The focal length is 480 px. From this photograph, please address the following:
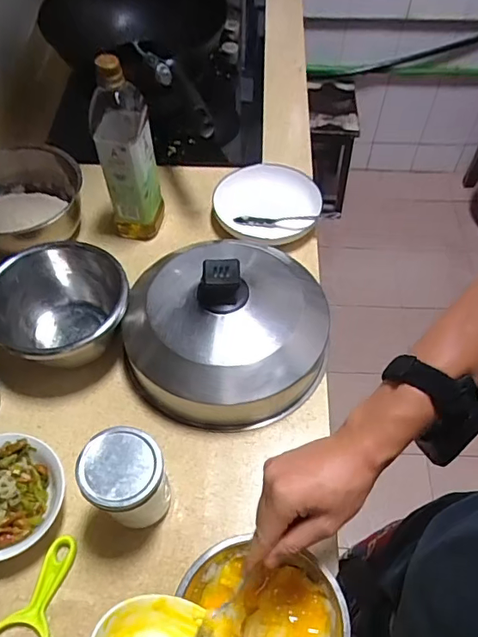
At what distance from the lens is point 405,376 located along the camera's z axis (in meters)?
0.39

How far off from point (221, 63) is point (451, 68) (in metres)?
1.23

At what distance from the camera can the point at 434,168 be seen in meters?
2.31

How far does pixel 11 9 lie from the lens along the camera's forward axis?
1.04m

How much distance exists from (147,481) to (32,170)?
630 millimetres

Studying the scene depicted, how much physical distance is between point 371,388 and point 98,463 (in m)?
1.32

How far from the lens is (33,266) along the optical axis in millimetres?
709

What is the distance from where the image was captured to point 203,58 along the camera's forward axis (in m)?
1.19

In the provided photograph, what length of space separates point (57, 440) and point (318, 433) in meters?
0.52

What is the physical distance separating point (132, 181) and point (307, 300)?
12.54 inches

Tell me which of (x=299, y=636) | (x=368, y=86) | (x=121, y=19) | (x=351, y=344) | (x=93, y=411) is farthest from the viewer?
(x=368, y=86)

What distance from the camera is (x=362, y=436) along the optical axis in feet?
1.26

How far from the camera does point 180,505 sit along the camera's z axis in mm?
560

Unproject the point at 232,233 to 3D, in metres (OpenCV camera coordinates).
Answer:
(-0.010, -0.129, 0.830)

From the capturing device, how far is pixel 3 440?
574mm

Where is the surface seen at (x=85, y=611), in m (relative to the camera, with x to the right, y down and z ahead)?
(-0.173, 0.330, 0.485)

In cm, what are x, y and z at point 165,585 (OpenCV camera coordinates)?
(-8.4, 30.9, 50.2)

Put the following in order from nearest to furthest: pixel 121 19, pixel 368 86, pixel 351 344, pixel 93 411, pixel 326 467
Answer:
pixel 326 467 < pixel 93 411 < pixel 121 19 < pixel 351 344 < pixel 368 86

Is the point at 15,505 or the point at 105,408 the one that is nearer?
the point at 15,505

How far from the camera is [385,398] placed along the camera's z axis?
1.277ft

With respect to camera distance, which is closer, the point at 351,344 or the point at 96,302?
the point at 96,302

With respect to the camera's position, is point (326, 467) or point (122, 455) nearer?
point (326, 467)

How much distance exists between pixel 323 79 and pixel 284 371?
1.69 metres
